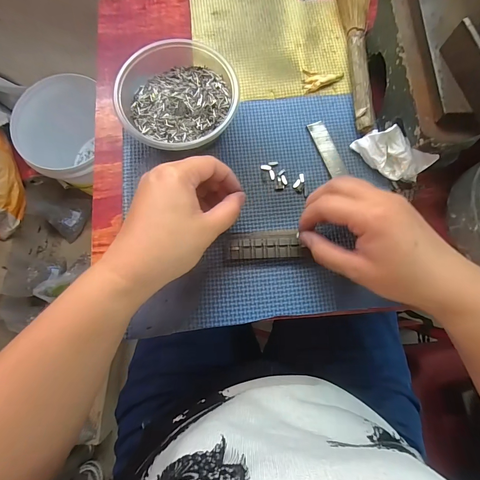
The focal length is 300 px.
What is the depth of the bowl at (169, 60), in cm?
29.9
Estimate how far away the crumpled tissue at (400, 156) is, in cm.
29.3
